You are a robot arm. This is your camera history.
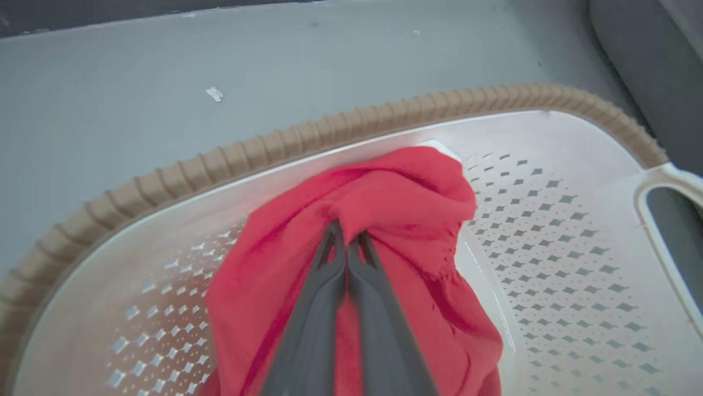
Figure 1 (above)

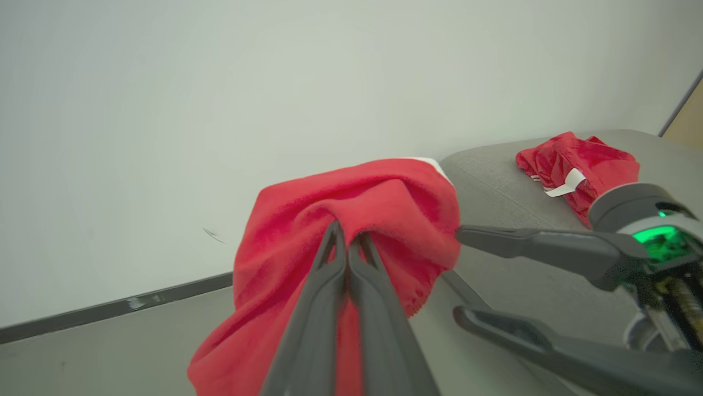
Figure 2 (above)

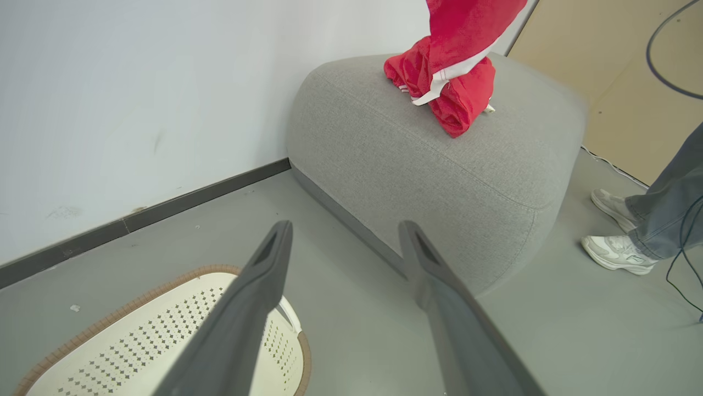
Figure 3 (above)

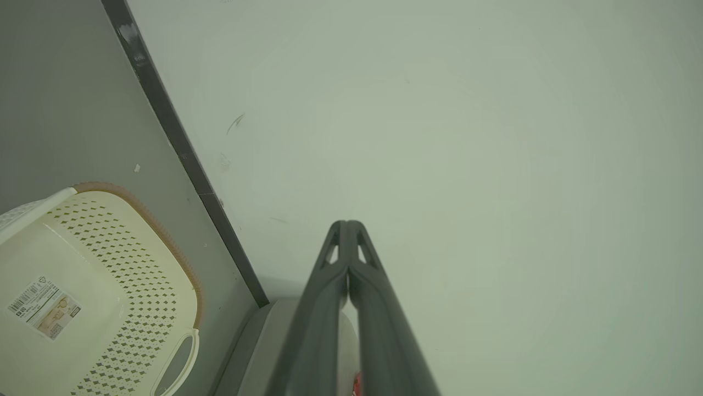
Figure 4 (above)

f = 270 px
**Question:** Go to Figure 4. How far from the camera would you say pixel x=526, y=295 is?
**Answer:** ~0.701 metres

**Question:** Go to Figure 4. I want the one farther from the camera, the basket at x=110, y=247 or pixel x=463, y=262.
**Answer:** pixel x=463, y=262

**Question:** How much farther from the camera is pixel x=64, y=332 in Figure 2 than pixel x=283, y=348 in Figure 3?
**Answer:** 0.140 metres

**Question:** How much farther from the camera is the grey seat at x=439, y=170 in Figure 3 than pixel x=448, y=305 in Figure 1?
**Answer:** 0.300 metres

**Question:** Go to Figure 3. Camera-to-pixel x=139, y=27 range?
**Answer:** ~0.357 metres

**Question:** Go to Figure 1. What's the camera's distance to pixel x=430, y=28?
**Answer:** ~0.331 metres

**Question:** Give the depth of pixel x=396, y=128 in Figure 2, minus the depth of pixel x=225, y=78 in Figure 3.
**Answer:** 0.128 metres

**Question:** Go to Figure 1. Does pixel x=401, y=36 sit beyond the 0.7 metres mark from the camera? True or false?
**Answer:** false

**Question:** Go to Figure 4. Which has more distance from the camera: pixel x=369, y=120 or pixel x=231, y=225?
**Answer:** pixel x=231, y=225

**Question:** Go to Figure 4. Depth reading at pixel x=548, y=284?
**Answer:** ~0.670 metres

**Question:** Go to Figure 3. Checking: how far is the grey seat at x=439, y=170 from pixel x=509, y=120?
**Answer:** ~0.198 metres

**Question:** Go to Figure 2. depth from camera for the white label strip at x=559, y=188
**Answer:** ~0.436 metres

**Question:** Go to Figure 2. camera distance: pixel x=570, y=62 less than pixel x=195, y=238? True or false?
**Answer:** false

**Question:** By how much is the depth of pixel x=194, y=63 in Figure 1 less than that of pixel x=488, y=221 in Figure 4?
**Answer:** 0.340 metres

